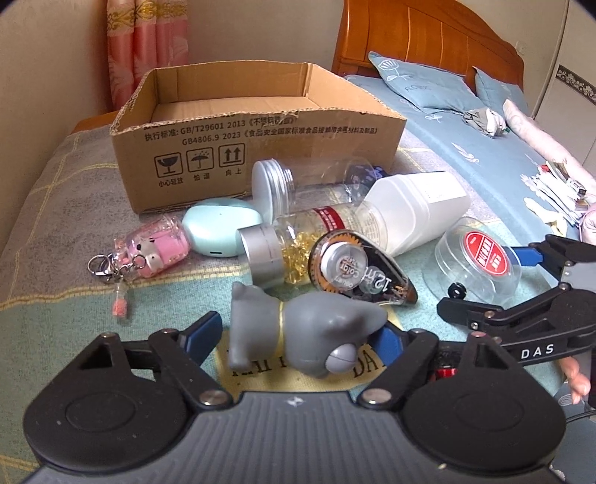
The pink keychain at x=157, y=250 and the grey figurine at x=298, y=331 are 103 millimeters apart.
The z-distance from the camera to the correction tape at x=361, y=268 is 152 millimeters.
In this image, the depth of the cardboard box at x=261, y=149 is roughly 196 millimeters.
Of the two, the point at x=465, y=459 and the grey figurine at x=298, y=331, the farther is the grey figurine at x=298, y=331.
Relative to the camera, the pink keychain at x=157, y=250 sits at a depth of 158 millimeters.
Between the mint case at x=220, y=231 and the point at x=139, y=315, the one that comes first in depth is the point at x=139, y=315.
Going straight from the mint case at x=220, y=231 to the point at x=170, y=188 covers 58 millimeters.
